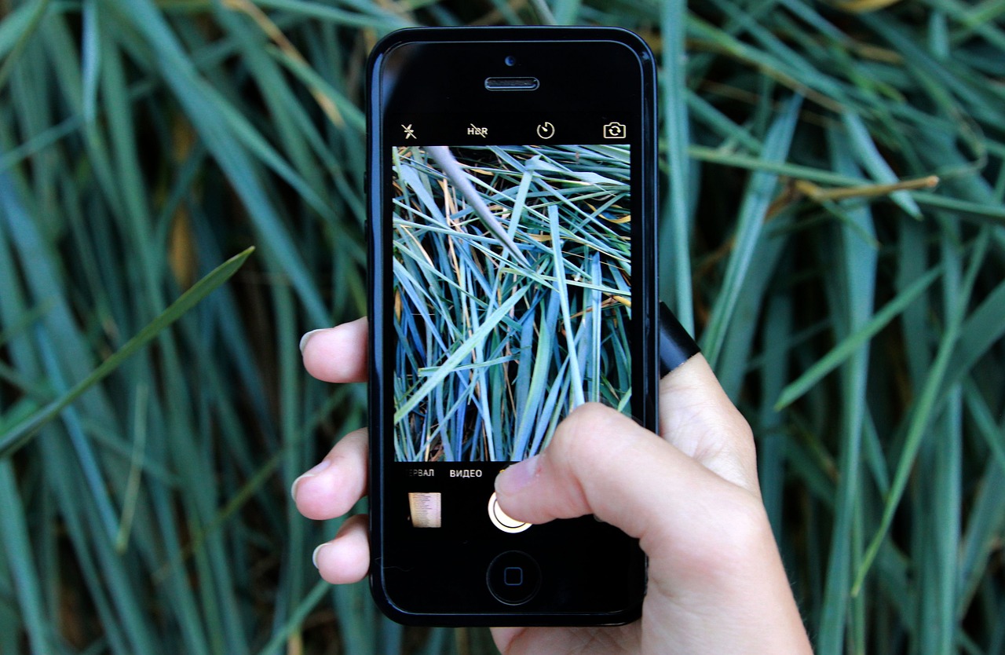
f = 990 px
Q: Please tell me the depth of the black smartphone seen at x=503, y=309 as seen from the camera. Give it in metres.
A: 0.200m
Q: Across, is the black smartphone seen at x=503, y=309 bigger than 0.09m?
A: no
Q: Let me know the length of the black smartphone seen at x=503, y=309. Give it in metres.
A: 0.123m
